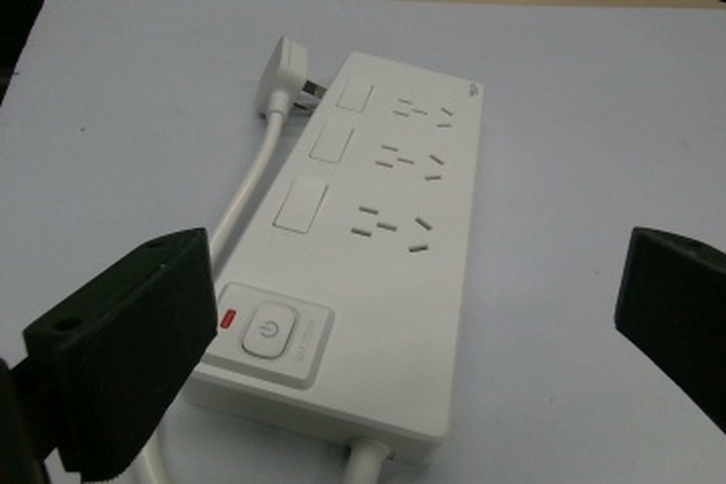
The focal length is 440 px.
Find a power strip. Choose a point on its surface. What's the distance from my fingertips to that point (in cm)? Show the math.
Where the fingertips would meet: pixel (426, 250), depth ≈ 11.2 cm
Power strip: pixel (364, 251), depth ≈ 16.8 cm
Forward = object depth - fingertip depth = 16.8 - 11.2 = 5.6 cm
Right of the fingertips ≈ -1.9 cm
Down from the fingertips ≈ 0.1 cm
Distance = √(forward² + right² + down²) = √(5.6² + (-1.9)² + 0.1²) = 5.9 cm
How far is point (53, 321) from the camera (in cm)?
6.0
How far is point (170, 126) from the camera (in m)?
0.236
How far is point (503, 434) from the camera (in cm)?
15.5
